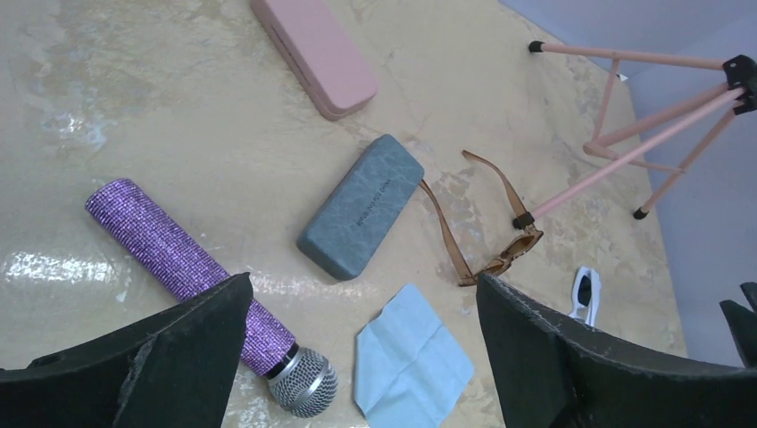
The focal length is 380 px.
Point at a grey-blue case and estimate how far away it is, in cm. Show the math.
Position in the image: (345, 231)
Endpoints: (337, 187), (389, 227)
Span in pixels = sqrt((389 - 337)**2 + (227 - 187)**2) = 66 px
Physical span ~ 6.7 cm
Depth = focal length * physical span / span in pixels = 380 * 6.7 / 66 = 38.6 cm
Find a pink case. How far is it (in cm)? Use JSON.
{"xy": [316, 48], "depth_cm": 40.9}
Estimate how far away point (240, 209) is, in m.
0.353
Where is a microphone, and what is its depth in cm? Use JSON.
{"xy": [298, 372], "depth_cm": 29.7}
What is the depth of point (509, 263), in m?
0.478
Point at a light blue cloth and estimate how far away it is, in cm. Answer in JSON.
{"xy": [413, 366], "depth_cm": 40.4}
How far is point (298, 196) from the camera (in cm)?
38.7
